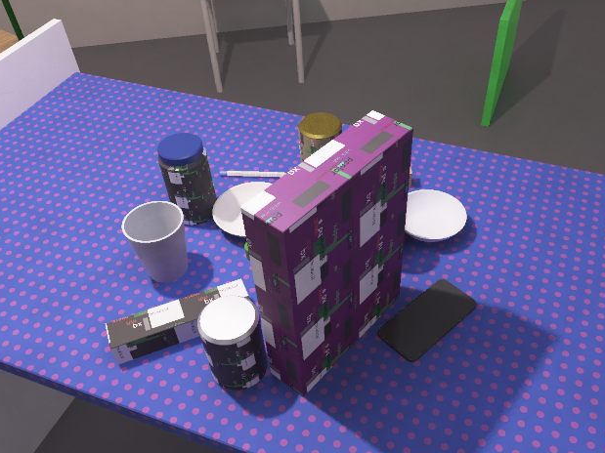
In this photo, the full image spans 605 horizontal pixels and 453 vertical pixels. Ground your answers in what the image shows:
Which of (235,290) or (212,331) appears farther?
(235,290)

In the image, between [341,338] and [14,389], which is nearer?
[341,338]

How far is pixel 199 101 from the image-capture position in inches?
50.15

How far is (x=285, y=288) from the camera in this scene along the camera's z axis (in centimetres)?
61.1

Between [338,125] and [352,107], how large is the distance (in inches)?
65.69

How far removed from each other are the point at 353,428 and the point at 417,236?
31.7 cm

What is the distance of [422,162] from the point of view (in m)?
1.082

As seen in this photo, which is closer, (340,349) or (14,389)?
(340,349)

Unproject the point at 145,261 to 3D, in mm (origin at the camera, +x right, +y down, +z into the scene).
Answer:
(-228, 50, 874)

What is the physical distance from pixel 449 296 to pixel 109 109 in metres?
0.819

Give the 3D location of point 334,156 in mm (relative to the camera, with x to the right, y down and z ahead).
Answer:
(34, -73, 626)

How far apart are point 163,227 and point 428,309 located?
16.39 inches

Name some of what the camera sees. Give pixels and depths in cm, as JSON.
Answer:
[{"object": "jar", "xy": [188, 176], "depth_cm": 92.2}, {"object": "phone", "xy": [426, 319], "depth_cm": 81.9}, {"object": "bowl", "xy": [433, 216], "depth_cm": 97.3}, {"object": "box", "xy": [329, 247], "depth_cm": 63.1}]

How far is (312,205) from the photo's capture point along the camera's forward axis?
0.573 m

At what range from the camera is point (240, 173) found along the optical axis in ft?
3.529

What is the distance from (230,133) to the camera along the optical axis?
3.882ft

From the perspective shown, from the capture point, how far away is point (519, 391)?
0.739 meters

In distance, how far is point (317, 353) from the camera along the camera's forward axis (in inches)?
28.68
